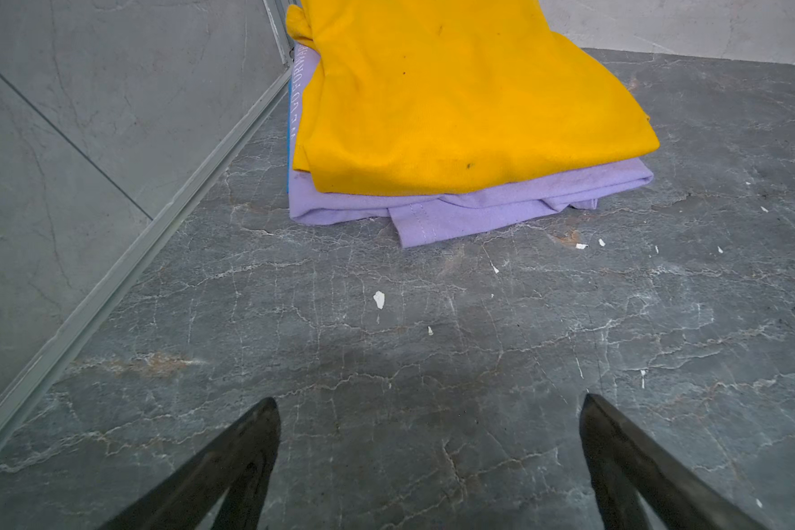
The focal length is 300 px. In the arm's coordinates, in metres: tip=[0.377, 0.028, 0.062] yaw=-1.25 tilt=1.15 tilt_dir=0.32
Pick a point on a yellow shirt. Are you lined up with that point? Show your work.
Yellow shirt: pixel (457, 92)
Going straight down, the gripper lands at: (432, 445)
Error right in the image ≈ 0.017 m
Error up in the image ≈ 0.156 m
Image right, in the arm's axes = (cos(yaw), sin(yaw)) = (cos(-1.25), sin(-1.25)) = (0.315, -0.949)
Image up, in the arm's axes = (-sin(yaw), cos(yaw)) = (0.949, 0.315)
Move = error right × image right + error up × image up = 0.017 × (0.315, -0.949) + 0.156 × (0.949, 0.315) = (0.153, 0.033) m
Goal = tip + move = (0.377, 0.028) + (0.153, 0.033) = (0.530, 0.061) m
Distance to move = √(0.153² + 0.033²) = 0.157 m
Lined up (within 0.02 m)? 0.157 ≥ 0.02, so no
